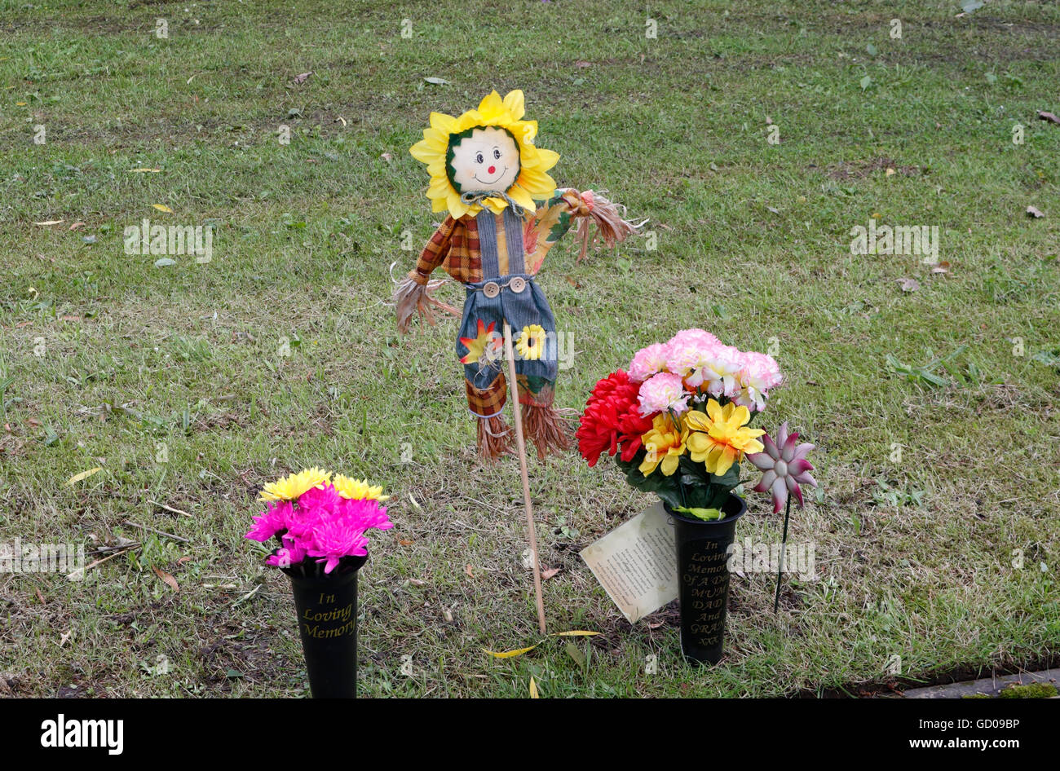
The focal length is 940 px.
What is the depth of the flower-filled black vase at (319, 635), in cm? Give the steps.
Endpoints: (320, 562), (320, 698)
Actual size ≈ 33.6 cm
Apparent size = 698 − 562 = 136 px
Distance from the camera = focal length × actual size ÷ apparent size = 940 × 33.6 ÷ 136 = 232.2 cm
